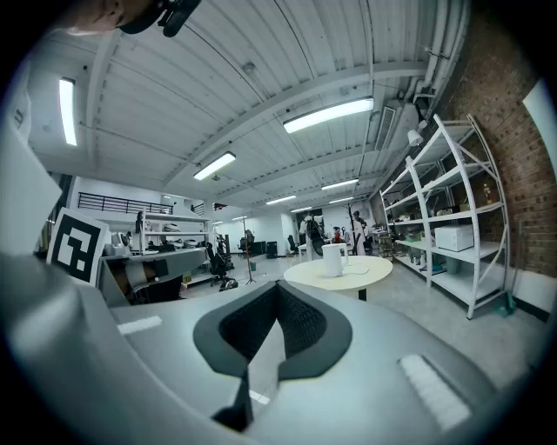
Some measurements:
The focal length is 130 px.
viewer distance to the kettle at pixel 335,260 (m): 1.0
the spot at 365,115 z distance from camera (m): 1.7
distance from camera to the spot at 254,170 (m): 3.4
